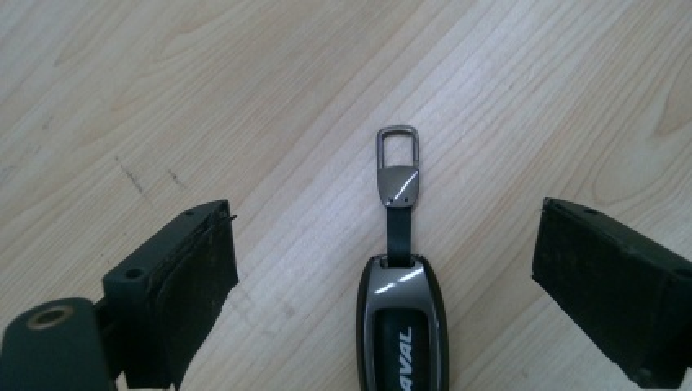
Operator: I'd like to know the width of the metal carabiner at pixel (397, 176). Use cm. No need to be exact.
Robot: Roughly 2 cm.
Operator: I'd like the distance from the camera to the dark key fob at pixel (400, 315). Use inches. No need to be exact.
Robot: 6 in.
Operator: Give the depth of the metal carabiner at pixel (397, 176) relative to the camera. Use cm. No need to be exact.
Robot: Depth: 17 cm.
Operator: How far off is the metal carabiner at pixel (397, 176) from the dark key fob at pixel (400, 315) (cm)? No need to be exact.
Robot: I get 6 cm.
